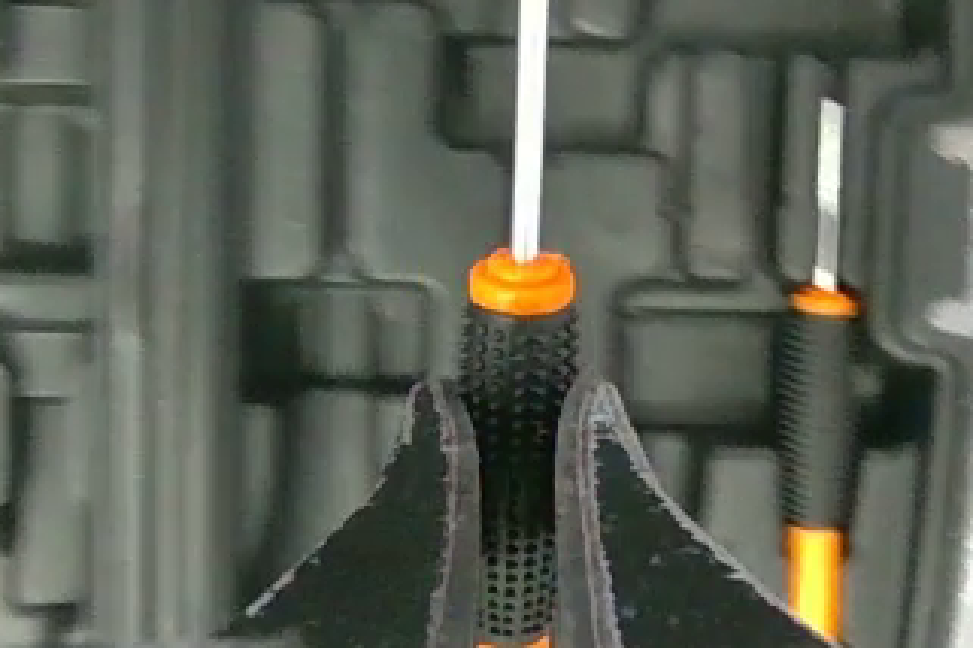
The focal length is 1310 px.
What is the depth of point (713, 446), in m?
0.25
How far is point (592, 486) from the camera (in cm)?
10.9
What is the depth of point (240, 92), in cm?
24.0
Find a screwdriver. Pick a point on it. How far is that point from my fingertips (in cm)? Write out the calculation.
Where the fingertips would meet: at (529, 409), depth ≈ 14.9 cm
Screwdriver: at (522, 331), depth ≈ 13.3 cm
Forward = object depth - fingertip depth = 13.3 - 14.9 = -1.6 cm
Right of the fingertips ≈ -0.1 cm
Down from the fingertips ≈ -1.0 cm
Straight-line distance = √(forward² + right² + down²) = √((-1.6)² + (-0.1)² + (-1.0)²) = 1.9 cm
